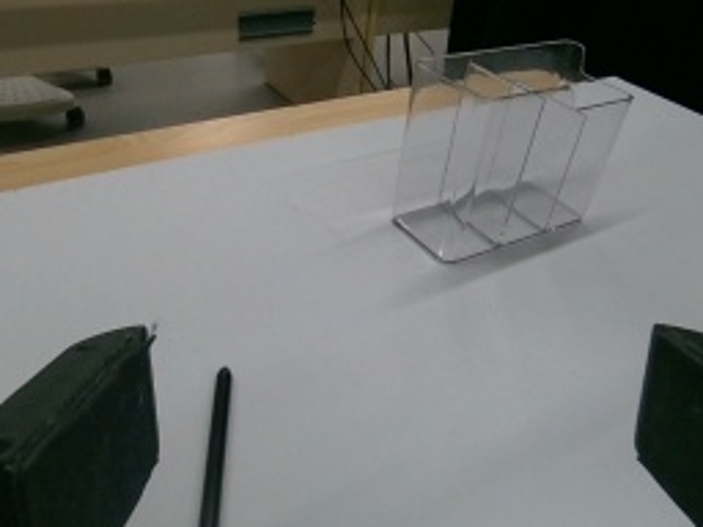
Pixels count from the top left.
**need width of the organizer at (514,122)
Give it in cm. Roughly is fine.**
approximately 13 centimeters

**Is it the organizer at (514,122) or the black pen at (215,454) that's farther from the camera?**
the organizer

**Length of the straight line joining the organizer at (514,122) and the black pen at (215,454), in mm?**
approximately 219 millimeters

